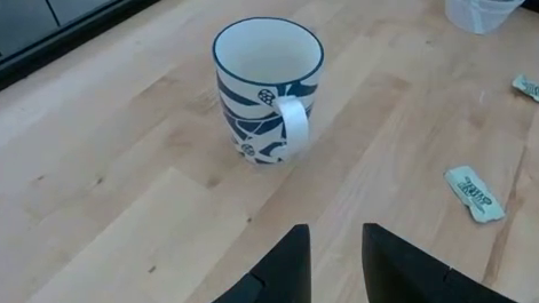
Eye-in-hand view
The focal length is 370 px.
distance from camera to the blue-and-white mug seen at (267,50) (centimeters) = 31.9
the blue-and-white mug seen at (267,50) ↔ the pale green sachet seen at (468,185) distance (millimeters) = 229
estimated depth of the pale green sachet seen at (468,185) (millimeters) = 360
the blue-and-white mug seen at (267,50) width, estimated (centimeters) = 7.4
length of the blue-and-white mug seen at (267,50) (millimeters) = 125
